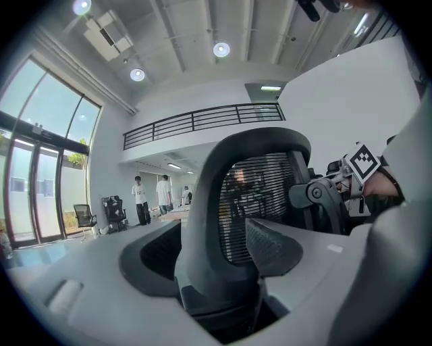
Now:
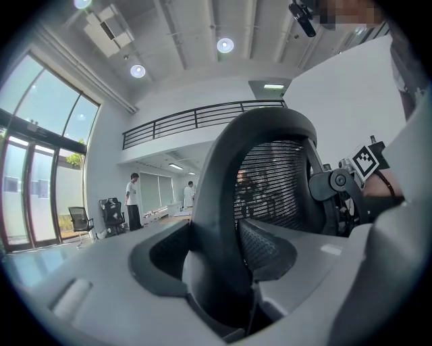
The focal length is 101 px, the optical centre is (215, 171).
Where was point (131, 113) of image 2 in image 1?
[132, 115]
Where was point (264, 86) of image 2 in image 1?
[261, 88]
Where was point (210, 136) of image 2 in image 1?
[206, 139]
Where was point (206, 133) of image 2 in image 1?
[202, 136]
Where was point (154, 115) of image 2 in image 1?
[154, 117]
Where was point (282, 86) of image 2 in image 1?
[279, 88]
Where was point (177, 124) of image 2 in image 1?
[175, 126]
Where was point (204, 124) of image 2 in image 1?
[200, 127]
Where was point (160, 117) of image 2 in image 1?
[159, 119]
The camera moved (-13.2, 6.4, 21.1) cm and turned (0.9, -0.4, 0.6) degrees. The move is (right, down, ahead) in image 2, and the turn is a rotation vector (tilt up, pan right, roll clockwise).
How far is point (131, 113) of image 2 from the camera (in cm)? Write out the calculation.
Match in image 1: (132, 115)
Lens distortion: too large to triangulate
Depth ≈ 351.3 cm
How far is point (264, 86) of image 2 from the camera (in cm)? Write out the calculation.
Match in image 1: (261, 88)
Lens distortion: too large to triangulate
Depth ≈ 422.6 cm
